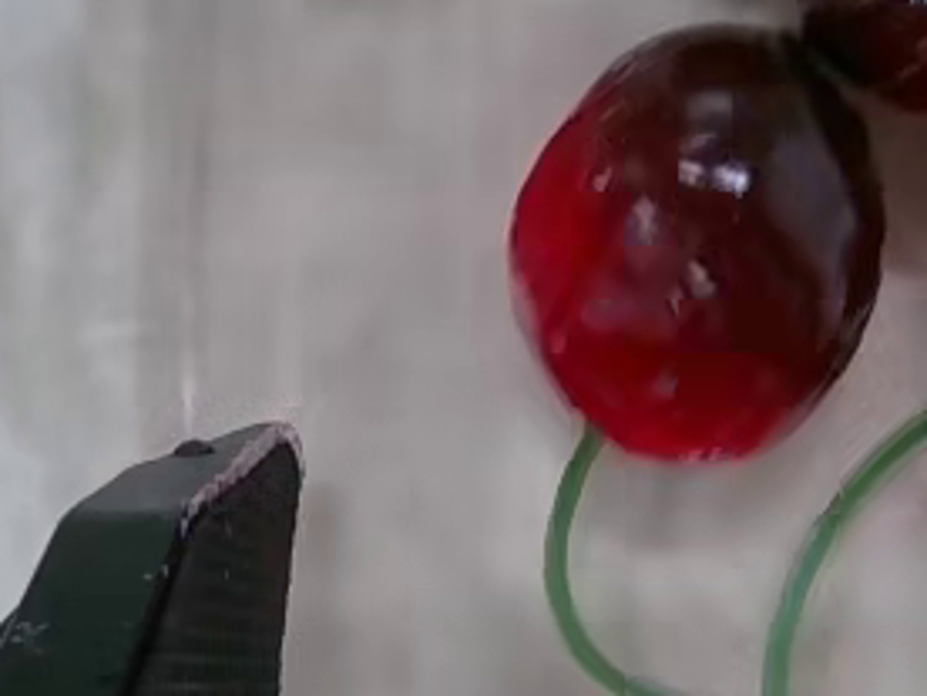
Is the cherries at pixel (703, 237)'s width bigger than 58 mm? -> no
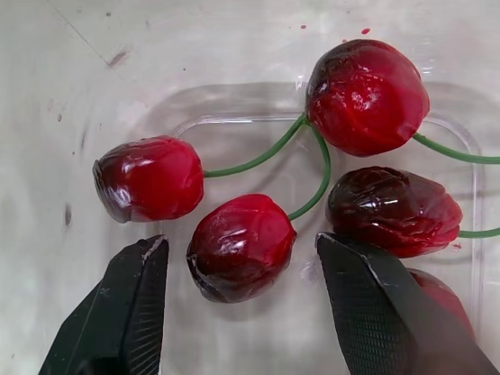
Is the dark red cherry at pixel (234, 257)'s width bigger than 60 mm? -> no
